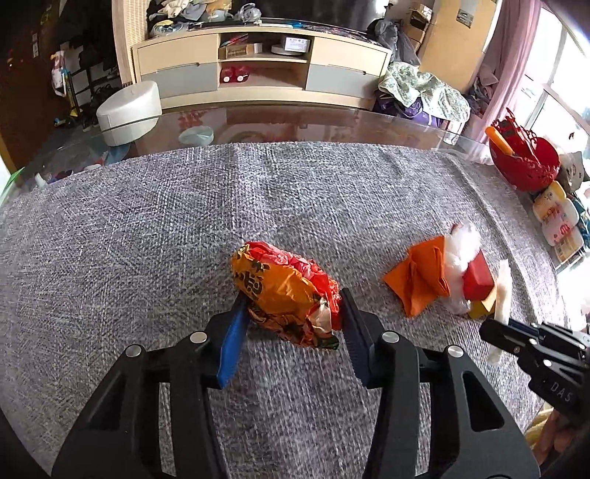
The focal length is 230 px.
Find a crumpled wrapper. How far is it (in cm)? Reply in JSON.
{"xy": [284, 291], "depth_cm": 9.8}
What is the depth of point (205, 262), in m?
0.14
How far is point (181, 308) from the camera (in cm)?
12.5
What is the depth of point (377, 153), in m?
0.25
